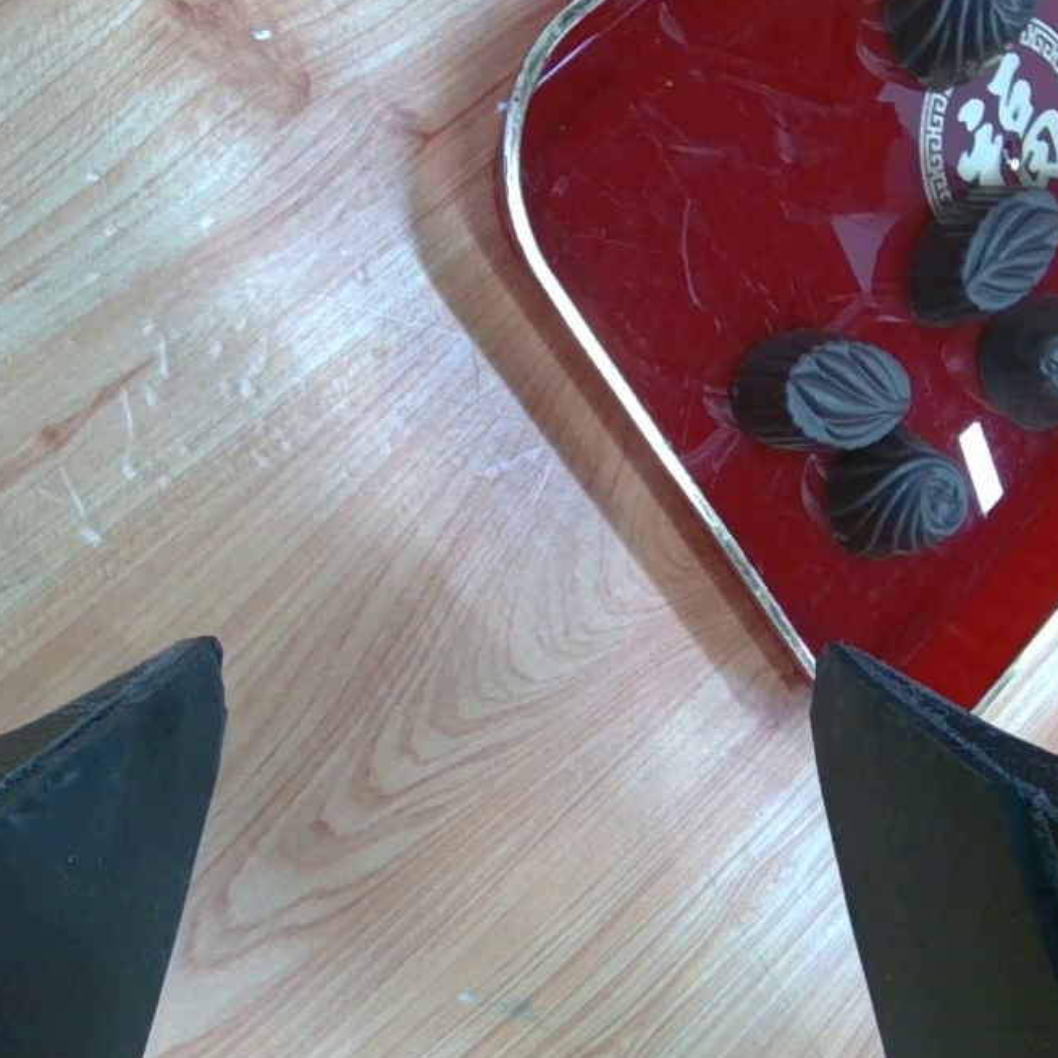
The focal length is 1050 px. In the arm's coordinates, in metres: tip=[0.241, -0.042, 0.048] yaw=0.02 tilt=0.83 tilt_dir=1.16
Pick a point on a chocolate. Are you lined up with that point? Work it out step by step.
Chocolate: at (948, 20)
Where the gripper would land if lowered vertically: (414, 617)
Gap right in the picture ≈ 0.107 m
Gap up in the picture ≈ 0.115 m
Picture right, in the arm's axes = (cos(yaw), sin(yaw)) = (cos(0.02), sin(0.02)) = (1.000, 0.020)
Picture up, in the arm's axes = (-sin(yaw), cos(yaw)) = (-0.020, 1.000)
Move = gap right × picture right + gap up × picture up = 0.107 × (1.000, 0.020) + 0.115 × (-0.020, 1.000) = (0.105, 0.117) m
Goal = tip + move = (0.241, -0.042) + (0.105, 0.117) = (0.346, 0.075) m
Length of the move = √(0.105² + 0.117²) = 0.157 m
Lined up (within 0.02 m)? 0.157 ≥ 0.02, so no
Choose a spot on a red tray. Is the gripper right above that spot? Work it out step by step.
Red tray: at (726, 173)
Where the gripper would land if lowered vertically: (414, 617)
Gap right in the picture ≈ 0.063 m
Gap up in the picture ≈ 0.083 m
Picture right, in the arm's axes = (cos(yaw), sin(yaw)) = (cos(0.02), sin(0.02)) = (1.000, 0.020)
Picture up, in the arm's axes = (-sin(yaw), cos(yaw)) = (-0.020, 1.000)
Move = gap right × picture right + gap up × picture up = 0.063 × (1.000, 0.020) + 0.083 × (-0.020, 1.000) = (0.061, 0.084) m
Goal = tip + move = (0.241, -0.042) + (0.061, 0.084) = (0.302, 0.042) m
Length of the move = √(0.061² + 0.084²) = 0.104 m
Lined up (within 0.02 m)? 0.104 ≥ 0.02, so no
